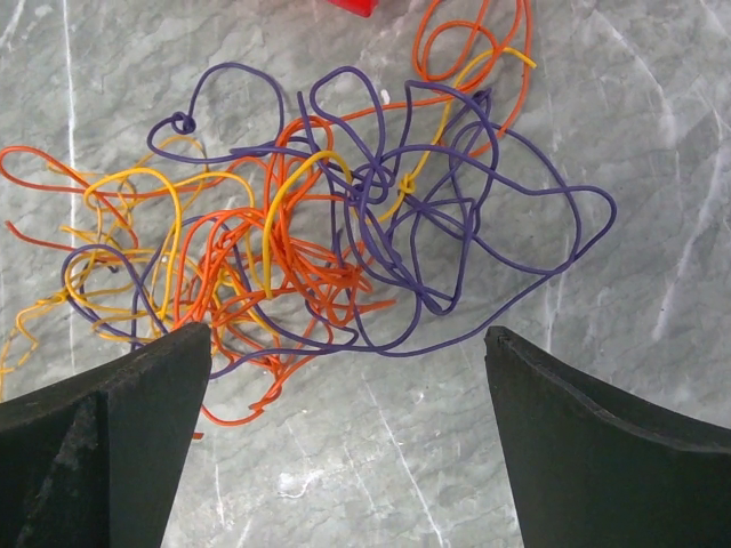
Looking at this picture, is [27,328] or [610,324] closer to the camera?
[610,324]

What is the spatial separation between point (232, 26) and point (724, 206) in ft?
0.750

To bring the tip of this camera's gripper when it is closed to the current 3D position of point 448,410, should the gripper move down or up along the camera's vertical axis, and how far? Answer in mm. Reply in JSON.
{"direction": "down", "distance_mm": 44}

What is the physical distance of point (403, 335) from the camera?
22.4cm

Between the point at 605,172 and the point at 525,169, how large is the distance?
0.033 m

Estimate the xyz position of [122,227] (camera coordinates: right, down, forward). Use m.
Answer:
(-0.118, -0.023, 0.240)

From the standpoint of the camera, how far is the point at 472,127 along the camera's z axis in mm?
213

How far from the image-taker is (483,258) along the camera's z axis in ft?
0.715

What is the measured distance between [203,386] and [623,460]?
0.365 ft

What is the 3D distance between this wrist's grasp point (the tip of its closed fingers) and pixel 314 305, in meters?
0.076

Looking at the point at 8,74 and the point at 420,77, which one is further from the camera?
the point at 8,74

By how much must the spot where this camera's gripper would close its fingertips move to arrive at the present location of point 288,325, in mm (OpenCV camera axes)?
(-30, 6, 83)

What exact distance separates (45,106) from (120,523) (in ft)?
0.743

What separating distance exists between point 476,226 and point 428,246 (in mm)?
22

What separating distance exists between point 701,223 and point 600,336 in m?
0.062

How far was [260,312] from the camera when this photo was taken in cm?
23.0

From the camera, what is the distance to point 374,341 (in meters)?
0.227

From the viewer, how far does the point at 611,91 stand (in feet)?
0.679

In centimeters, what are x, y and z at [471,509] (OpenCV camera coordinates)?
(4.8, 10.7, 22.5)

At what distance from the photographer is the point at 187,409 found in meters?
0.130

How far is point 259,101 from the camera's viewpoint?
0.746ft

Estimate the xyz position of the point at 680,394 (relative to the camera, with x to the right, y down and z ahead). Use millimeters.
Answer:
(134, 51, 210)

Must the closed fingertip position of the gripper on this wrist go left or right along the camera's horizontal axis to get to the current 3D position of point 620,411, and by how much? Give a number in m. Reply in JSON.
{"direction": "right", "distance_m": 0.048}

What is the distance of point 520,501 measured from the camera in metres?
0.116

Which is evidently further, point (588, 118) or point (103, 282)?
point (103, 282)
